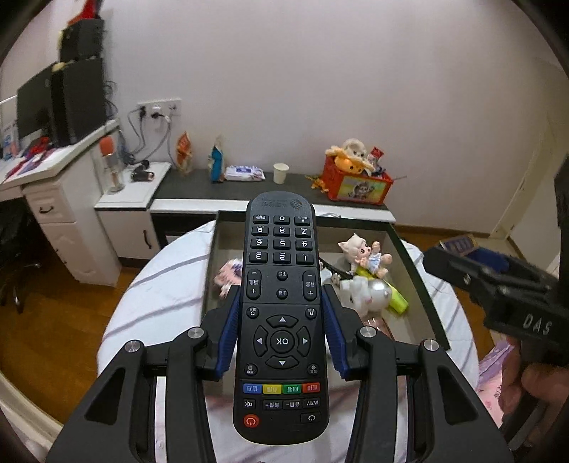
Operator: What depth does the camera see pixel (x=351, y=292) at?
Robot: 25 cm.
Operator: What is the depth value of the shallow dark-rimmed open box at (x=406, y=266)?
Robot: 29 cm.
Operator: distance from camera to pixel (x=266, y=271)?
Robot: 12 cm.
Operator: So how far away from us is pixel (x=432, y=142) in this picture?
Robot: 109 cm.
Operator: Tell me if pixel (x=255, y=129) is beyond 70 cm from the camera.
Robot: Yes.
Operator: Depth reading at pixel (x=344, y=198)?
Robot: 106 cm.
Operator: the depth at pixel (x=372, y=210)?
Robot: 105 cm.
